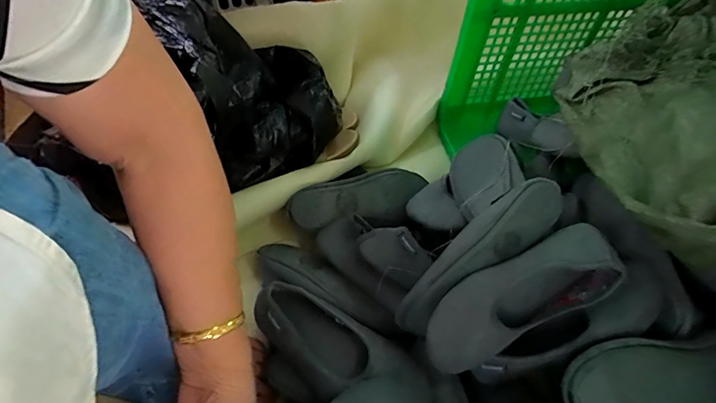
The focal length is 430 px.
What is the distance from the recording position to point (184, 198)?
323 mm

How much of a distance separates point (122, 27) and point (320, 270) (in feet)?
1.374

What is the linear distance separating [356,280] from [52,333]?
1.374ft

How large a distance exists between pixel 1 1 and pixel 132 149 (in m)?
0.115

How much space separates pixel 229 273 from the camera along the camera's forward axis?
0.351 meters

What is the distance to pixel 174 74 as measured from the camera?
0.302 m

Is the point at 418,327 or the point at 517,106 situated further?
the point at 517,106

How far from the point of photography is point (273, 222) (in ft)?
2.279

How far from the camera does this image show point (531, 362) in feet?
1.592

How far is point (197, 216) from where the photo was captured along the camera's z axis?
329 millimetres

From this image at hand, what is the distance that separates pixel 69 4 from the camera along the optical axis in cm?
21.7

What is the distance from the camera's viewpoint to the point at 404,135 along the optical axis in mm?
853

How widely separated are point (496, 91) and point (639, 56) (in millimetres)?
221

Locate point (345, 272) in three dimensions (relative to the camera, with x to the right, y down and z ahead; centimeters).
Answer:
(-1.8, 9.8, 60.3)

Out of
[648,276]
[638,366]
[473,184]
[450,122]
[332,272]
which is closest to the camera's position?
[638,366]

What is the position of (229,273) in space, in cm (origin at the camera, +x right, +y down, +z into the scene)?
(-10.3, 5.8, 35.0)

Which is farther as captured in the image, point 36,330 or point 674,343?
point 674,343

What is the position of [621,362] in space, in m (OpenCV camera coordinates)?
(0.271, 0.165, 0.446)

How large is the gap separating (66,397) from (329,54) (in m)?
0.680

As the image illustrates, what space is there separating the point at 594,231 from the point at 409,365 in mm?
267

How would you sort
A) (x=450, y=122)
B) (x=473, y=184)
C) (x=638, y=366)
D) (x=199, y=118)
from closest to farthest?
(x=199, y=118)
(x=638, y=366)
(x=473, y=184)
(x=450, y=122)

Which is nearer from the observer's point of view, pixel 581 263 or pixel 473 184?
pixel 581 263

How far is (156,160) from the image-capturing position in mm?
306
